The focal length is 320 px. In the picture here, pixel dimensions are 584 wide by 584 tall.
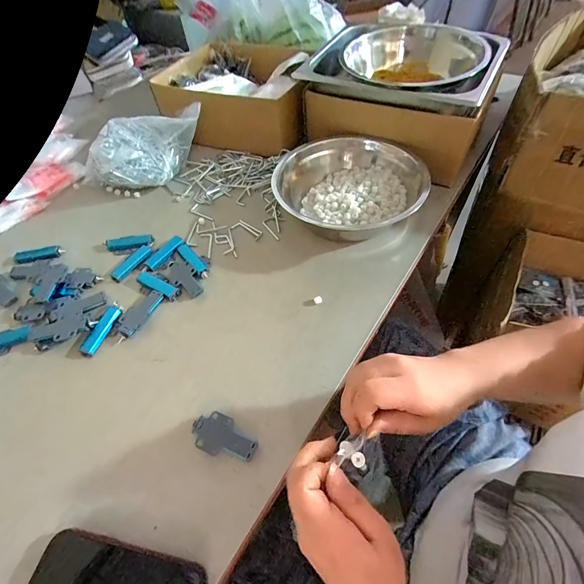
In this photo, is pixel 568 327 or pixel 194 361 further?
pixel 194 361

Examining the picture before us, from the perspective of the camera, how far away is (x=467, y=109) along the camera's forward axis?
1.595 ft

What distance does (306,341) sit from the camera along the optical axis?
0.446 m

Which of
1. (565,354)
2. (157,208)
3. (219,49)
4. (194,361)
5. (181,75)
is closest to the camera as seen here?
(565,354)

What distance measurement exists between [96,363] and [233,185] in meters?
0.406

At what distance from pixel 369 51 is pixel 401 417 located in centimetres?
67.0

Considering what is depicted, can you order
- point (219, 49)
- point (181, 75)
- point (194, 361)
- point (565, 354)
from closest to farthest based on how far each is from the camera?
1. point (565, 354)
2. point (194, 361)
3. point (181, 75)
4. point (219, 49)

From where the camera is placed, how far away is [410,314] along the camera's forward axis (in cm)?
103.2

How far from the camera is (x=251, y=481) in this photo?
34.7cm

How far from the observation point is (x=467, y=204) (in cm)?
109.1

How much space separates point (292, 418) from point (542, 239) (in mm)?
548

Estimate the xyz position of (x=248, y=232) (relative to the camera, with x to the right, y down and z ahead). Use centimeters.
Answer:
(-7.8, -10.4, 57.0)

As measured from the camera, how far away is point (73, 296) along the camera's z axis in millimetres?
505

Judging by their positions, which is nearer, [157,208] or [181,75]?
[157,208]

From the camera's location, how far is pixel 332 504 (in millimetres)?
238

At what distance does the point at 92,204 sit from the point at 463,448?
2.618 feet

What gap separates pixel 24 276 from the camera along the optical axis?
1.778 feet

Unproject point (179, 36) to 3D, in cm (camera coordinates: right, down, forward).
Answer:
(-48.7, -110.2, 139.3)

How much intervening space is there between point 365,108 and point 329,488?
1.939 ft

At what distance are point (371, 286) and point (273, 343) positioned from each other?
177 mm

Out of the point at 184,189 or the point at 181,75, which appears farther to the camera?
the point at 181,75

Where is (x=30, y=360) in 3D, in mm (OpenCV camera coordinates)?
(-367, 96, 453)

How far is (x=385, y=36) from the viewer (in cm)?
62.0
